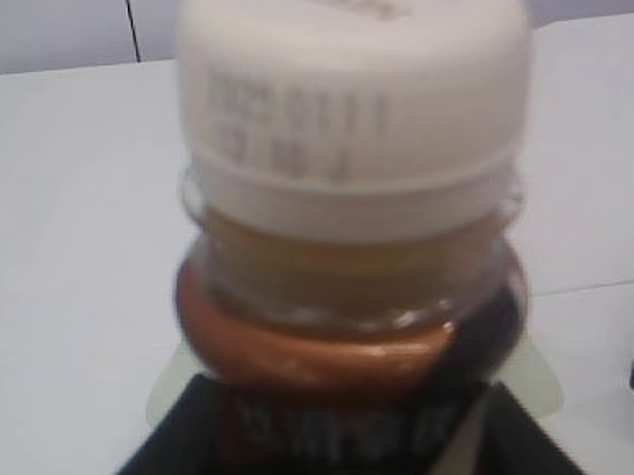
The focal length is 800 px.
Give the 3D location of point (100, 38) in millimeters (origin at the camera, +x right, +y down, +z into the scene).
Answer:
(-294, -271, 1100)

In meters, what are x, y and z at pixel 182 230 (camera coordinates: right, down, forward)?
(-0.116, -0.006, 0.699)

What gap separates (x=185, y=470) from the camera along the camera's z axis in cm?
9.1

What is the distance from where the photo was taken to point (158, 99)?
0.967m

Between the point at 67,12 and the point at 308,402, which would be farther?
the point at 67,12

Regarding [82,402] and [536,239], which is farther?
[536,239]

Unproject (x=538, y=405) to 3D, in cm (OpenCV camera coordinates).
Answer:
(11.7, 8.9, 42.6)

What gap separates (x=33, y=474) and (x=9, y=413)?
60 mm

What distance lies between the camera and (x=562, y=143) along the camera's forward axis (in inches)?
31.39

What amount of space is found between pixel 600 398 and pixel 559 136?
1.251 ft

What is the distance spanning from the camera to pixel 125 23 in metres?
1.095

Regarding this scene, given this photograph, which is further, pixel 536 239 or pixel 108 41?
pixel 108 41

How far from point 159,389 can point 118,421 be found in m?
0.068

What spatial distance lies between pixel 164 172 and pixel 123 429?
349 millimetres

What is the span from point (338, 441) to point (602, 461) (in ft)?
1.381

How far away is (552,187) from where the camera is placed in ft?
2.369

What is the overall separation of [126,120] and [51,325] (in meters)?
0.374

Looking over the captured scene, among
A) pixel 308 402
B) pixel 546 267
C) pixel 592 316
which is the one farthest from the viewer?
pixel 546 267

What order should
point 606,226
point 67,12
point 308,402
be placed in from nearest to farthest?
point 308,402
point 606,226
point 67,12

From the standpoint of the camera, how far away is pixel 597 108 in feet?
2.823

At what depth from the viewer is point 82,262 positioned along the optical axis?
664 millimetres

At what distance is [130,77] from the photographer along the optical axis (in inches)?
40.78

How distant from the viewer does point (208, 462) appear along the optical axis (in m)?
0.095
